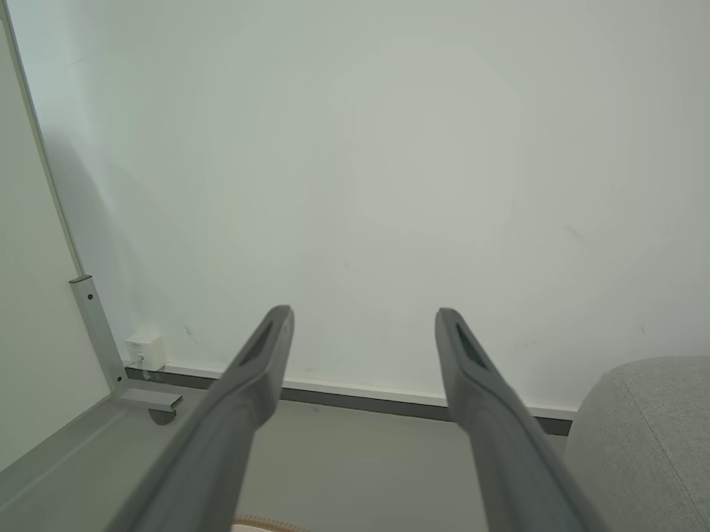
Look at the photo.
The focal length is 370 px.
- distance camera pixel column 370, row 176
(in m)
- From the viewpoint of this photo, pixel column 370, row 176 is 0.688 m away.
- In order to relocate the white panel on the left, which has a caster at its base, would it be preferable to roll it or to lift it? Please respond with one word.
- Roll
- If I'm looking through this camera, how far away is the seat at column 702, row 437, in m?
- The image puts the seat at column 702, row 437 at a depth of 0.288 m.
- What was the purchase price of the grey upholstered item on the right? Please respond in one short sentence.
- The purchase price cannot be determined from the photo.
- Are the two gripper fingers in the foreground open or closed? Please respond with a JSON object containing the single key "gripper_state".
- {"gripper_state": "open"}
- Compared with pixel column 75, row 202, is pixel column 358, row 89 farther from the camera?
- no
